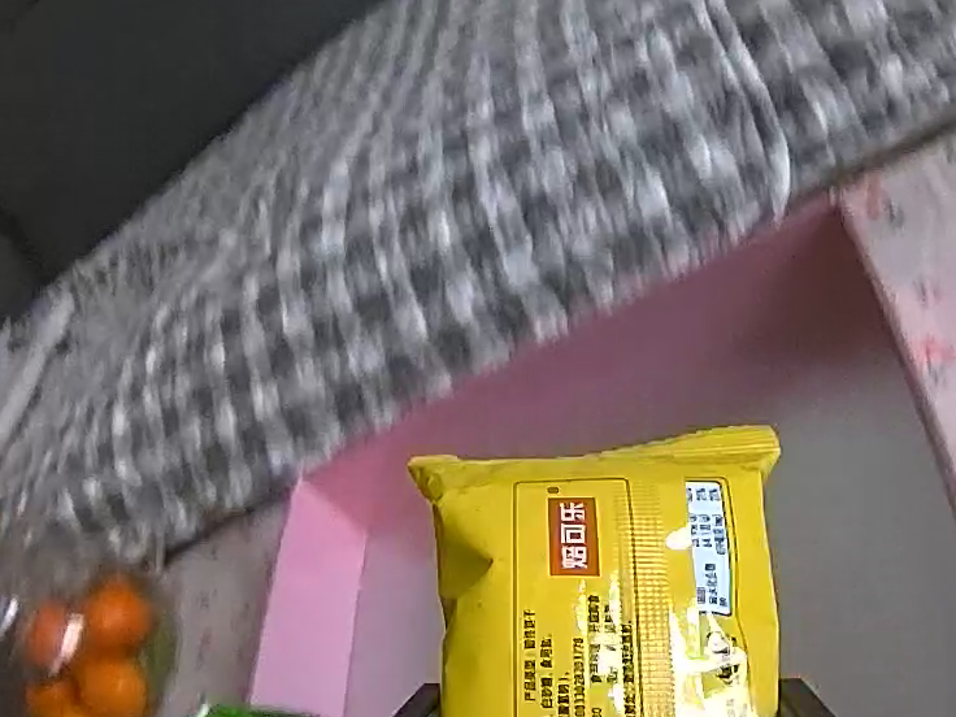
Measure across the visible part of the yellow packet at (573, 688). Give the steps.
True span: about 4.5 cm
Edge pixels: (442, 697), (777, 676)
Apparent span = sqrt((777 - 442)^2 + (697 - 676)^2) = 336 px
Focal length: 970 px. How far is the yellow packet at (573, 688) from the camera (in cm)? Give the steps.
Depth = focal length * true span / apparent span = 970 * 4.5 / 336 = 13.0 cm
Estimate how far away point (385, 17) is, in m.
0.72
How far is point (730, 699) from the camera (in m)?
0.12
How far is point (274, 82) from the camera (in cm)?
82.3
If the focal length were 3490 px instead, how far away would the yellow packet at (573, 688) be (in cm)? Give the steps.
Depth = focal length * true span / apparent span = 3490 * 4.5 / 336 = 46.7 cm
